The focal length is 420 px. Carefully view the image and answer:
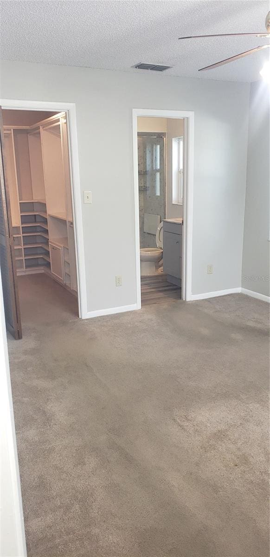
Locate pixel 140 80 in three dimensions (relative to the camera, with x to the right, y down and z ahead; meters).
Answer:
(0.06, -1.97, 4.18)

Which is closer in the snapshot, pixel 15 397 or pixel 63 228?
pixel 15 397

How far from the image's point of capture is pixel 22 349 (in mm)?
3705

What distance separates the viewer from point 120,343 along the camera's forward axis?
3777 millimetres

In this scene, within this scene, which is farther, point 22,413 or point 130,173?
point 130,173

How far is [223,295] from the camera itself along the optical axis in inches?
205

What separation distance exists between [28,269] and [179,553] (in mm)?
5442

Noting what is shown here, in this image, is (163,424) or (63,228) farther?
(63,228)

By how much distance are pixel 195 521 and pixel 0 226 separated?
2.89 m

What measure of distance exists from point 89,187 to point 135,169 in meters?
0.53

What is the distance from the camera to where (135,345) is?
12.2ft

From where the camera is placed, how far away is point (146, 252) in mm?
6215

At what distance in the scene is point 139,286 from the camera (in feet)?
15.1

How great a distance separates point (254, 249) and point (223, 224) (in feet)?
1.56

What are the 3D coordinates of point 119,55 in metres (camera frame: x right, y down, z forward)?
(-0.13, -1.84, 3.47)

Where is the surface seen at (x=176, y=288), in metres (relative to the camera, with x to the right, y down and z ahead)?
(0.56, 0.13, 5.56)

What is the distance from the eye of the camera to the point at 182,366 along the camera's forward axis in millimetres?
3303

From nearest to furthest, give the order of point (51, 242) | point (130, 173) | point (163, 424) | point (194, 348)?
point (163, 424) → point (194, 348) → point (130, 173) → point (51, 242)

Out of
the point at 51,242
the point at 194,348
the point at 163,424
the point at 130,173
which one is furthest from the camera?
the point at 51,242

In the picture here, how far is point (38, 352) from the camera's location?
3.65m

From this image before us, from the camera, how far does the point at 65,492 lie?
6.67 ft

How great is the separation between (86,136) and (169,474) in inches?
123

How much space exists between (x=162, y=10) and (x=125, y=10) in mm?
221
